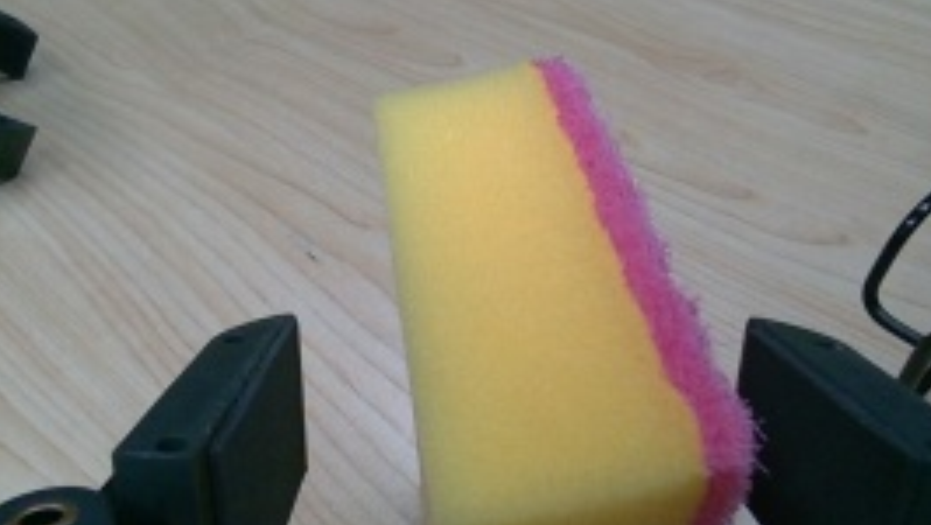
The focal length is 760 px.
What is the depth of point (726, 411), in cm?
6.9
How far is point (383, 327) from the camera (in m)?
0.223
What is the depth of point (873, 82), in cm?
29.0
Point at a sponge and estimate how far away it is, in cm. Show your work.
Location: (586, 428)
Opposite edges: (418, 427), (730, 388)
Apparent size = √((730 - 418)² + (427 - 388)²) = 314 px
Real size ≈ 2.9 cm
Distance = focal length × real size / apparent size = 760 × 2.9 / 314 = 7.0 cm
